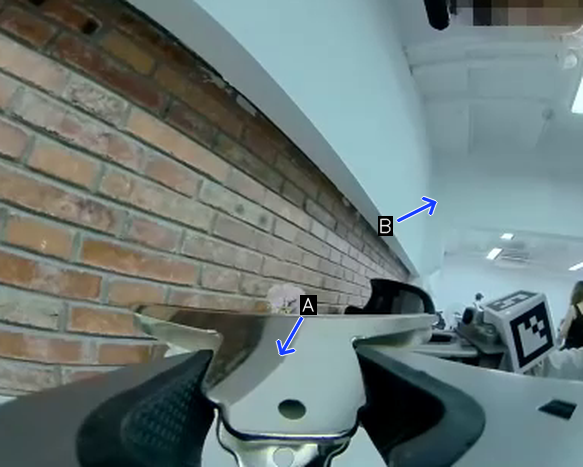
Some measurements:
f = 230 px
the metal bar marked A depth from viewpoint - 6.5 cm
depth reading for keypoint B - 264.3 cm
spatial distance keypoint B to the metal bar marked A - 316.9 cm
